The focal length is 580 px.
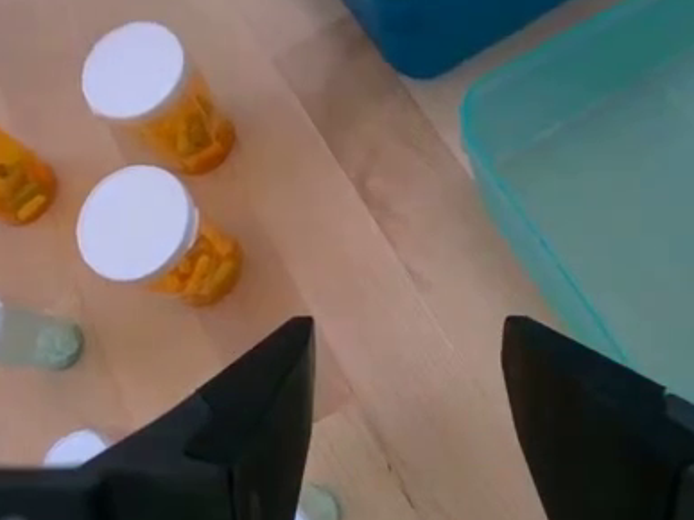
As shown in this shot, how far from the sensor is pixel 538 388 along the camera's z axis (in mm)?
89

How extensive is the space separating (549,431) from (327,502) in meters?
0.16

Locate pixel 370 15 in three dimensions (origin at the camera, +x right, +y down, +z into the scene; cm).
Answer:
(1.0, -10.4, 24.3)

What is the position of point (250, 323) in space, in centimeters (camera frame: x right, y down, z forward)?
(-4.2, 2.8, 25.7)

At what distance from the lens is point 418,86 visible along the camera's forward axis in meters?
0.27

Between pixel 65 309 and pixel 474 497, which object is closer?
pixel 474 497

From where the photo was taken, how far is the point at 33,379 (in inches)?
10.57

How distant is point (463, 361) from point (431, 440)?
0.03 meters

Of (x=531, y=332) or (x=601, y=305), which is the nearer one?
(x=531, y=332)

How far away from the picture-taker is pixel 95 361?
0.870 feet

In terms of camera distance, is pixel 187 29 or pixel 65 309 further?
pixel 187 29

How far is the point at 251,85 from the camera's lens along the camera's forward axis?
0.950 ft

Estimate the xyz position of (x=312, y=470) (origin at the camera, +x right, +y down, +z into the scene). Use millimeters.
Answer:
(-14, 85, 236)

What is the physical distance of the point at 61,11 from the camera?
0.33 m

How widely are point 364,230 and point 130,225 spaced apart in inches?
3.95

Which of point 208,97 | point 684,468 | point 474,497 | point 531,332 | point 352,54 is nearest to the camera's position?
point 684,468

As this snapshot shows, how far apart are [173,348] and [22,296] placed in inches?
3.34

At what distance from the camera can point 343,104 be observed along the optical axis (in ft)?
0.91

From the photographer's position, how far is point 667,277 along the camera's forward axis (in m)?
0.23

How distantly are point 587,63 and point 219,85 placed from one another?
174 millimetres

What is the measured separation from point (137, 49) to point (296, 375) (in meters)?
0.19

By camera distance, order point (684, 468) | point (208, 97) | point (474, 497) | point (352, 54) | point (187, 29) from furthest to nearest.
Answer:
point (187, 29)
point (352, 54)
point (208, 97)
point (474, 497)
point (684, 468)

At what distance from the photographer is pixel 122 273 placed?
200 millimetres
